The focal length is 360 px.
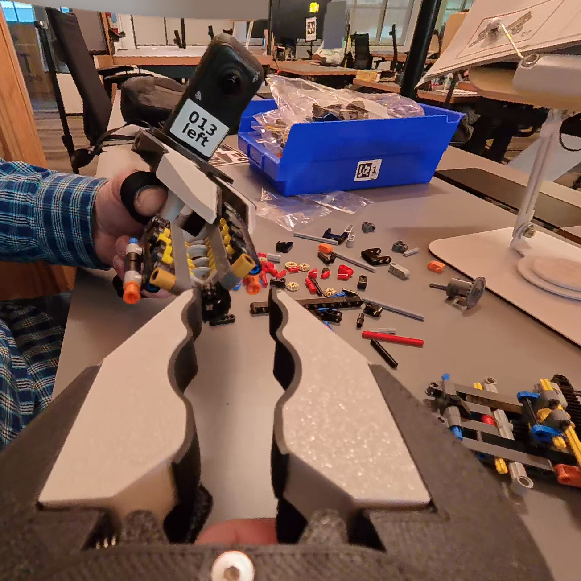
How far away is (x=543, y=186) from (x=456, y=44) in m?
0.35

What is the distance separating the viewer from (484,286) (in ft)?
1.28

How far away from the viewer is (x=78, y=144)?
11.598ft

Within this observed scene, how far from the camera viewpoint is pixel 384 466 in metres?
0.07

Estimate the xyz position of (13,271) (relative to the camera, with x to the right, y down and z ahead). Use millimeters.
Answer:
(-595, -38, 694)

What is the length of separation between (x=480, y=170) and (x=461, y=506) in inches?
31.45

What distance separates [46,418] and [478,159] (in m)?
0.91

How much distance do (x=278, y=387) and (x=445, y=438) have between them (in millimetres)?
184

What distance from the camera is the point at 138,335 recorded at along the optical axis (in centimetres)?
9.8

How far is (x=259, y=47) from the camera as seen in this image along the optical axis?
4805mm

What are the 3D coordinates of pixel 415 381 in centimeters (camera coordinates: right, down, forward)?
(8.7, 6.9, 27.2)

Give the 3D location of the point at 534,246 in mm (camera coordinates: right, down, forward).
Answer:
(270, -43, 465)

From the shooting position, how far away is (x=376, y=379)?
0.09 metres

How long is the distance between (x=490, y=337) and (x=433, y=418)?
10.90 inches

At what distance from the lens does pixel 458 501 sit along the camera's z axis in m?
0.06

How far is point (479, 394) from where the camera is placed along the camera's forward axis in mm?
255

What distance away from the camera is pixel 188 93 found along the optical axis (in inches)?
11.13
